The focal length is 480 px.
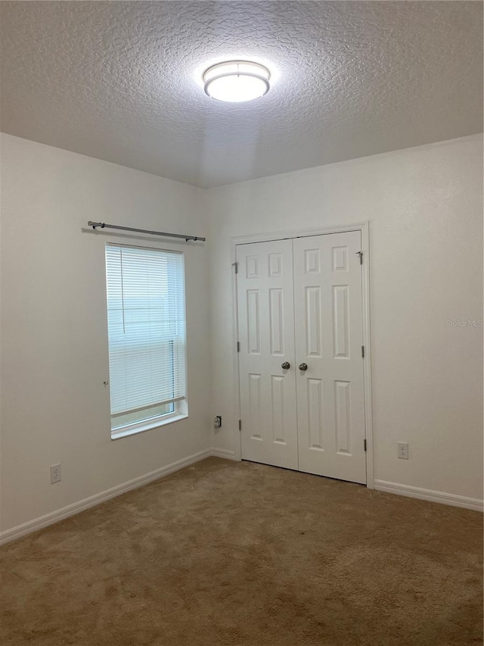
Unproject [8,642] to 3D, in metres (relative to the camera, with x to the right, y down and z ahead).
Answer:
(-1.03, 1.41, 2.12)

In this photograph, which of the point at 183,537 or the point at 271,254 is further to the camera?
the point at 271,254

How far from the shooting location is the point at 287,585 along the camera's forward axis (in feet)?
8.11

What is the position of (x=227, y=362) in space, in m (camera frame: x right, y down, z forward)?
(-0.14, 0.37, 4.53)

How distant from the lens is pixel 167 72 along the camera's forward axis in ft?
7.47

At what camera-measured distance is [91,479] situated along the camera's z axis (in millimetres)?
3553

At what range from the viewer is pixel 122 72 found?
2271mm

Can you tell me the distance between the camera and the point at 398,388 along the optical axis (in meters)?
3.60

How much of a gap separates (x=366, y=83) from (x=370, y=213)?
1332mm

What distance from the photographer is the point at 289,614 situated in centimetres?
224

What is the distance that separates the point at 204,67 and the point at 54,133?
4.24ft

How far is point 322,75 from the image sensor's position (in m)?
2.35

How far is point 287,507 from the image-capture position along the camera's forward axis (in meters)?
3.42

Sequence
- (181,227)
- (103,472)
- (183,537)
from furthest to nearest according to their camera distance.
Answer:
1. (181,227)
2. (103,472)
3. (183,537)

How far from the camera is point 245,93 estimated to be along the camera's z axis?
238 cm

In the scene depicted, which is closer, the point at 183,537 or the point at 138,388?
the point at 183,537

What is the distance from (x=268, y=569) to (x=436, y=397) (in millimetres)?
1701

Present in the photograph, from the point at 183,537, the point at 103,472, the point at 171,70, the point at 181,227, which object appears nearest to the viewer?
the point at 171,70

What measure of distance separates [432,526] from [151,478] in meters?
2.20

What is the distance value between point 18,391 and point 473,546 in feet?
9.65

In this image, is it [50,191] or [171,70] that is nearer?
[171,70]

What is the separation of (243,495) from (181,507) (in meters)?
0.49

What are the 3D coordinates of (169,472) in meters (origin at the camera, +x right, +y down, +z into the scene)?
(-0.63, 1.30, 4.19)
